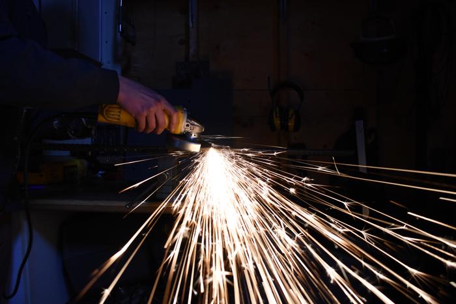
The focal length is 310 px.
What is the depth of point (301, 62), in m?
1.429
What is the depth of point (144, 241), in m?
1.188
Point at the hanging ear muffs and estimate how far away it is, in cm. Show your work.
Pixel: (286, 112)
Edge pixels: (285, 130), (286, 81)
Apparent span = √((286 - 285)² + (130 - 81)²) = 49 px
Physical span ≈ 20.0 cm
Distance from the camera = focal length · physical span / apparent span = 310 · 20.0 / 49 = 126.5 cm
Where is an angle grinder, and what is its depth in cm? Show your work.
Pixel: (179, 133)
Edge pixels: (98, 110), (199, 135)
Apparent span = √((199 - 98)² + (135 - 110)²) = 104 px
Physical span ≈ 24.7 cm
Distance from the camera = focal length · physical span / apparent span = 310 · 24.7 / 104 = 73.6 cm
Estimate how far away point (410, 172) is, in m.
1.339
